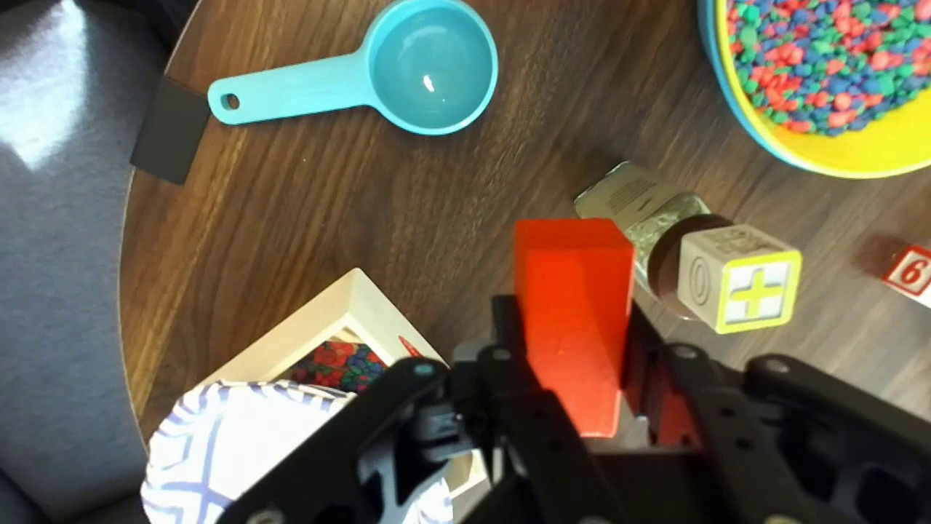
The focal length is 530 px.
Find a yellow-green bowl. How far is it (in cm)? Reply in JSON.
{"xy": [881, 151], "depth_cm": 25.3}
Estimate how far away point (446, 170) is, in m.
0.295
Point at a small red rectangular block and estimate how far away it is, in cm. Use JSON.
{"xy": [573, 253], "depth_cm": 14.8}
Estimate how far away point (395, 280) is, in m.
0.315
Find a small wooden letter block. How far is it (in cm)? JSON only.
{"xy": [738, 264], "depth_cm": 18.7}
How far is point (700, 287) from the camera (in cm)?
20.3
